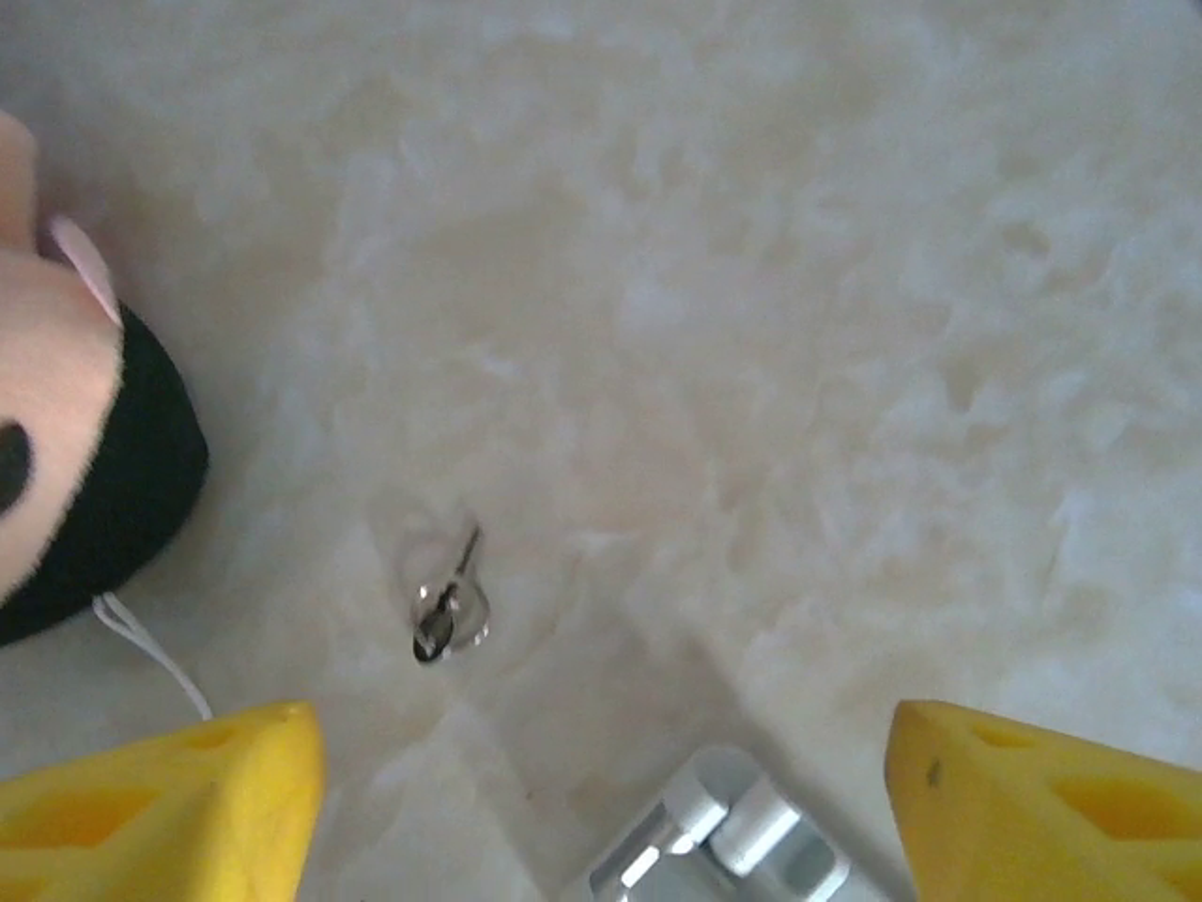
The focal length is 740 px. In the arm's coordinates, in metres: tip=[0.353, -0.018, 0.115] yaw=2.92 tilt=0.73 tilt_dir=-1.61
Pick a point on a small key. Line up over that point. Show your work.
Small key: pixel (447, 602)
Where the gripper would land: (667, 696)
Error right in the picture ≈ -0.060 m
Error up in the picture ≈ 0.025 m
Picture right, in the arm's axes = (cos(yaw), sin(yaw)) = (cos(2.92), sin(2.92)) = (-0.976, 0.220)
Picture up, in the arm's axes = (-sin(yaw), cos(yaw)) = (-0.220, -0.976)
Move = error right × picture right + error up × picture up = -0.060 × (-0.976, 0.220) + 0.025 × (-0.220, -0.976) = (0.053, -0.038) m
New position = tip + move = (0.353, -0.018) + (0.053, -0.038) = (0.406, -0.056) m
Length of the move = √(0.053² + (-0.038)²) = 0.065 m
Lined up to begin with (within 0.02 m)? 0.065 ≥ 0.02, so no
